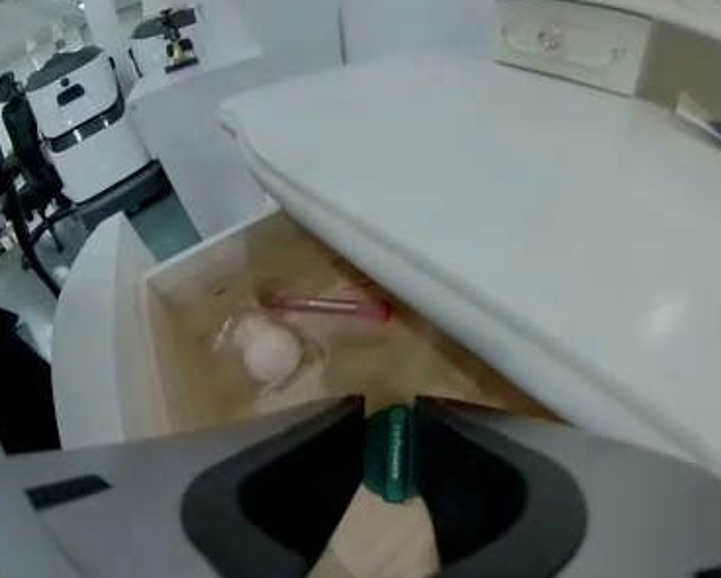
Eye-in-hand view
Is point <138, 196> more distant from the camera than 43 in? yes
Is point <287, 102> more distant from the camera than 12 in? no
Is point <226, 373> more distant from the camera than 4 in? yes
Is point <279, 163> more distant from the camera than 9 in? no
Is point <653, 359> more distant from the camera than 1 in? yes
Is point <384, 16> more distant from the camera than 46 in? no
